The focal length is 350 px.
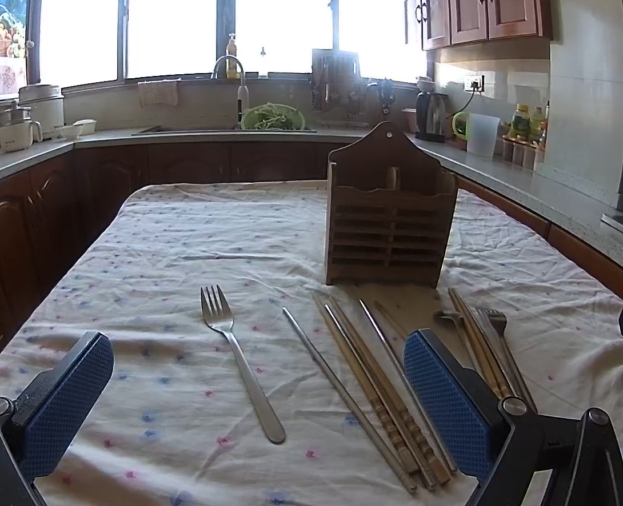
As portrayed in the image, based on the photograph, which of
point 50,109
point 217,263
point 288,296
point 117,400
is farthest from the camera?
point 50,109

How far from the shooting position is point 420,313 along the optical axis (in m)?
0.359

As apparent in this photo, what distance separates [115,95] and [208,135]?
72.1cm

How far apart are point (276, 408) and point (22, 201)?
1105mm

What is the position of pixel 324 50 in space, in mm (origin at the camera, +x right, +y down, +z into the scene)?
(92, -970, 1509)

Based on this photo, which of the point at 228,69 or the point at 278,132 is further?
the point at 228,69

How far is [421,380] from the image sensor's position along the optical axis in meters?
0.098

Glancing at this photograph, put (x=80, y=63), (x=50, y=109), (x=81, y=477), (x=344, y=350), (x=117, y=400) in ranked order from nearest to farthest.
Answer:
(x=81, y=477), (x=117, y=400), (x=344, y=350), (x=50, y=109), (x=80, y=63)

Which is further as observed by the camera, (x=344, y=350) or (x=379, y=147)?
(x=379, y=147)

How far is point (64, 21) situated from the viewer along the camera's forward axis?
1256 mm

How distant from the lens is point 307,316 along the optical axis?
343 mm

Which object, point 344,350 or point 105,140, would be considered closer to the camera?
point 344,350

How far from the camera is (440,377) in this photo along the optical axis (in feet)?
0.286

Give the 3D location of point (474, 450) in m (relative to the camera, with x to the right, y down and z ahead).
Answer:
(0.039, 0.045, 0.065)

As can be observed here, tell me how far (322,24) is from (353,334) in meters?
1.852

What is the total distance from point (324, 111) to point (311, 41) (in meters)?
0.461

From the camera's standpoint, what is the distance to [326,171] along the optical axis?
4.562ft

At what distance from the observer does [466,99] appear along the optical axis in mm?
1614

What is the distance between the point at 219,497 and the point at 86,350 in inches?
5.55

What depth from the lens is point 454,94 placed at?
5.640 ft

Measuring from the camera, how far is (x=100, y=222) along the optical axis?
131.6 centimetres

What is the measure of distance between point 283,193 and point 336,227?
33.0cm

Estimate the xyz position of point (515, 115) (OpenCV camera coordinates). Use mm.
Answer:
(865, -536, 1203)
